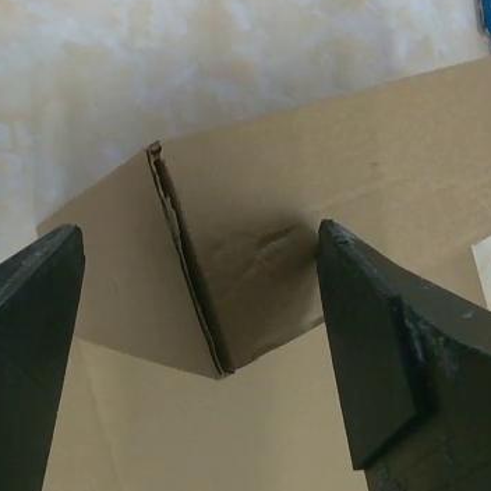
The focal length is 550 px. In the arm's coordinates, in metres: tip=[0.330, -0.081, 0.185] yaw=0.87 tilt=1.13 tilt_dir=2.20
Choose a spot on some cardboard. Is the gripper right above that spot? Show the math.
Cardboard: pixel (427, 162)
Going straight down, the gripper lands at: (197, 237)
Gap right in the image ≈ 0.074 m
Gap up in the image ≈ 0.025 m
Image right, in the arm's axes = (cos(yaw), sin(yaw)) = (cos(0.87), sin(0.87)) = (0.645, 0.764)
Image up, in the arm's axes = (-sin(yaw), cos(yaw)) = (-0.764, 0.645)
Move = gap right * image right + gap up * image up = 0.074 * (0.645, 0.764) + 0.025 * (-0.764, 0.645) = (0.029, 0.073) m
New position = tip + move = (0.330, -0.081) + (0.029, 0.073) = (0.359, -0.008) m
Length of the move = sqrt(0.029^2 + 0.073^2) = 0.079 m
Lined up (within 0.02 m)? 0.079 >= 0.02, so no
